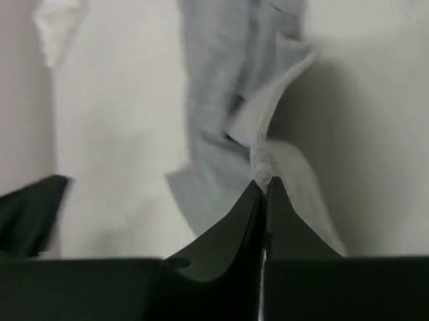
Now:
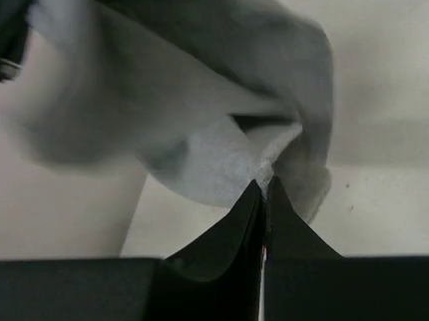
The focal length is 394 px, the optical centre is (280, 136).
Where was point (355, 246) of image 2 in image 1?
hidden
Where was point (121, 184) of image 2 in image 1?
hidden
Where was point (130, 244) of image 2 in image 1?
hidden
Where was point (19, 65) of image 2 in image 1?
out of view
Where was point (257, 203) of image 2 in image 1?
on the gripper
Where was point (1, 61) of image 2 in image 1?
out of view
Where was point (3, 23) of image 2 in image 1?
out of view
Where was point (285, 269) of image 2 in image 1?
on the gripper
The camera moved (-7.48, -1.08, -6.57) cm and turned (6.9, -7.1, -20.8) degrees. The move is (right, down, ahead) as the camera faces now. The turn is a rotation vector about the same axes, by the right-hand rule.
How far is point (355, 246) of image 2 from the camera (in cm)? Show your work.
Match in image 1: hidden, so can't triangulate
Estimated depth ~ 39.8 cm
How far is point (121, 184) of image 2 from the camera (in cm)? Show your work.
Match in image 1: hidden, so can't triangulate
Estimated depth ~ 86.5 cm
